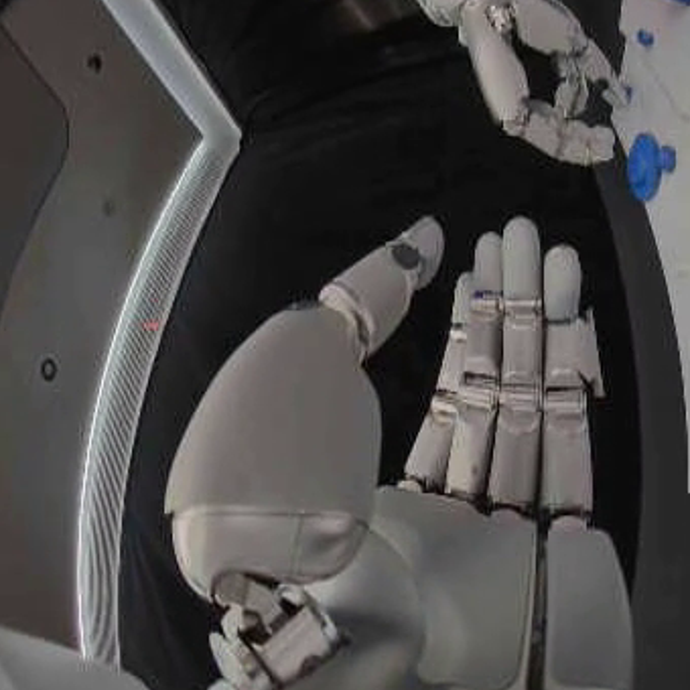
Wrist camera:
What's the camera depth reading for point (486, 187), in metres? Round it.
About 0.71 metres.

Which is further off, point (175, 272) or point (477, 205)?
point (175, 272)

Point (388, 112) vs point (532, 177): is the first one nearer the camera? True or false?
False

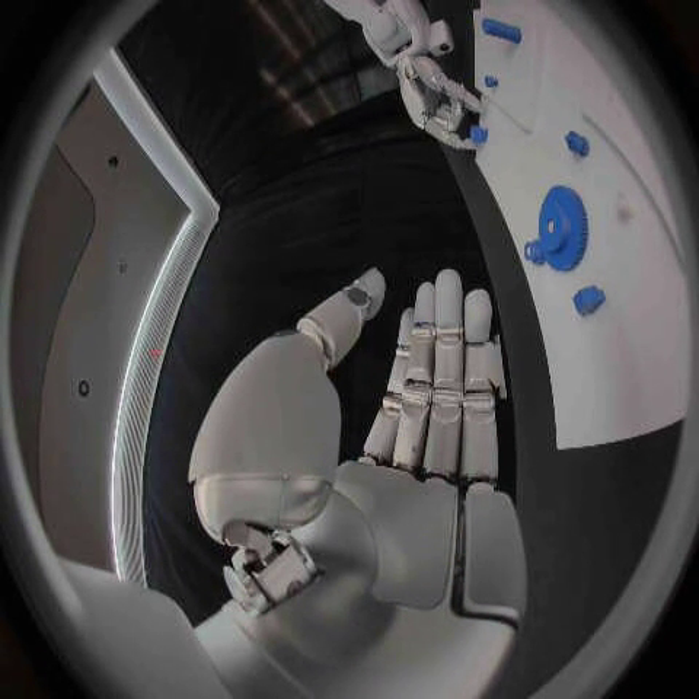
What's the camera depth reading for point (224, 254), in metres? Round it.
About 1.09 metres.

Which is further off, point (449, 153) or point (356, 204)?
point (356, 204)

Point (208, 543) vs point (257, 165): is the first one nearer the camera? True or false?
True

